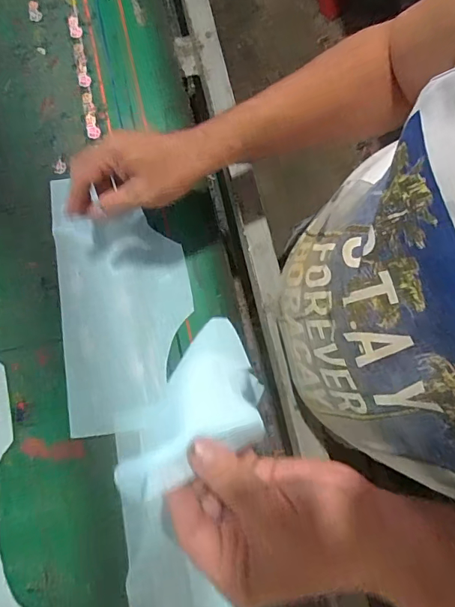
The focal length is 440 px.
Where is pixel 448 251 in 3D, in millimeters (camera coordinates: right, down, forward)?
(134, -34, 265)

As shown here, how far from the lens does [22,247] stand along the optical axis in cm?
52.3

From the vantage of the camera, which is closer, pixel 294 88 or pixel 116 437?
pixel 294 88

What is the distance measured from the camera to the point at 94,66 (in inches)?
21.11

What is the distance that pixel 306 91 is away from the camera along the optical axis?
1.338 feet

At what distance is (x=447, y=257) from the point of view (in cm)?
26.6

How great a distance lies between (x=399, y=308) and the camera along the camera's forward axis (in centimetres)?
30.8

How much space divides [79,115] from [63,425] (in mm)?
378

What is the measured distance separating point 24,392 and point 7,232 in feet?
0.625

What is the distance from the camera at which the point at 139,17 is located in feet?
1.809

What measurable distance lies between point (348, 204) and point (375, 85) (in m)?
0.136

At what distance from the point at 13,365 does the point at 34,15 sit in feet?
1.545

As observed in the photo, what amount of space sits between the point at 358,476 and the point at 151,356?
271 mm

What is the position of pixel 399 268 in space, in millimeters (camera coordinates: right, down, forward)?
(118, -27, 301)

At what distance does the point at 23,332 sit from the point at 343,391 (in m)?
0.359

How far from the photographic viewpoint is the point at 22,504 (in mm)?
495

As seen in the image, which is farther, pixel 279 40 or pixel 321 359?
pixel 279 40

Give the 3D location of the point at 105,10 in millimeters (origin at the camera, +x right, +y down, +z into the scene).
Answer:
(-172, -415, 555)

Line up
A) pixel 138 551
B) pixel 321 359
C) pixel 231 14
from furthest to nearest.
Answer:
1. pixel 231 14
2. pixel 138 551
3. pixel 321 359

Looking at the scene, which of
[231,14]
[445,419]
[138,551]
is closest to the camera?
[445,419]

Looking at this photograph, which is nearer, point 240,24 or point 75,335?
point 75,335

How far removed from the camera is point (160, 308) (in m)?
0.518

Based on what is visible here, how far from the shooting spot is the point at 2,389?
0.508 meters
